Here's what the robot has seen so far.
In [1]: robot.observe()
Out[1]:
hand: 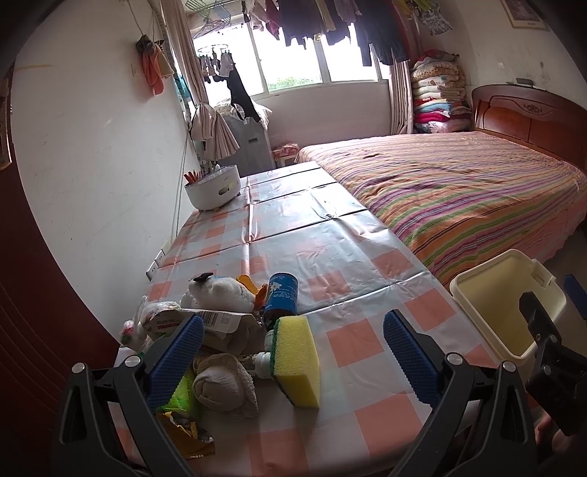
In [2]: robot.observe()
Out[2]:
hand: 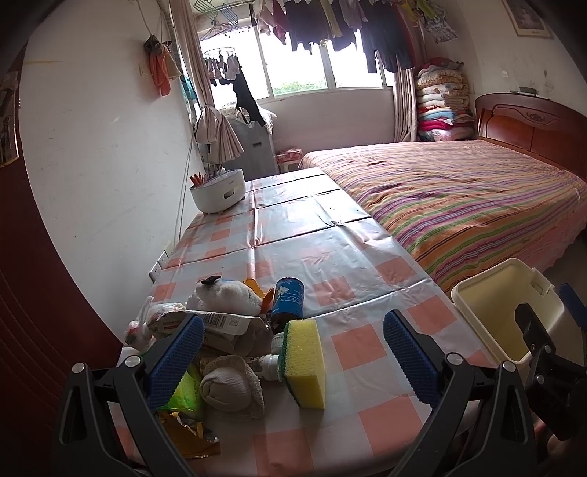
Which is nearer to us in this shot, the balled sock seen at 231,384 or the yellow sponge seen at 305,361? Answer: yellow sponge
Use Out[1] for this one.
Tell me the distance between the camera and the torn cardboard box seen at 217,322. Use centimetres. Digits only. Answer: 23.2
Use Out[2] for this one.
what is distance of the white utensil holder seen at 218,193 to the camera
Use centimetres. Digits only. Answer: 74.1
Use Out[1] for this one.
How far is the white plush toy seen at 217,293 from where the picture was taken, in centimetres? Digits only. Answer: 26.4
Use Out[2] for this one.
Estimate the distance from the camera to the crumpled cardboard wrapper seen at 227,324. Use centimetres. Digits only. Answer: 23.7
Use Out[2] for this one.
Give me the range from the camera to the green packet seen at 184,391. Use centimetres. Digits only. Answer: 18.5
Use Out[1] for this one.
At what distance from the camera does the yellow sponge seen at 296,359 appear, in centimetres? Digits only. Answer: 15.6
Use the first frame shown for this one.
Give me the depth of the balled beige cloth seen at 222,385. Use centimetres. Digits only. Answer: 18.7
